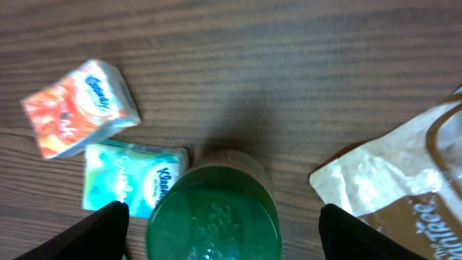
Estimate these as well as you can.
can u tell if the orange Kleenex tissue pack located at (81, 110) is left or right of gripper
left

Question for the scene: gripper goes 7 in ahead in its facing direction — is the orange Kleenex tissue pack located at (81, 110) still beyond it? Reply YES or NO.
NO

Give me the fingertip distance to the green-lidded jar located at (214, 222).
1.8 cm

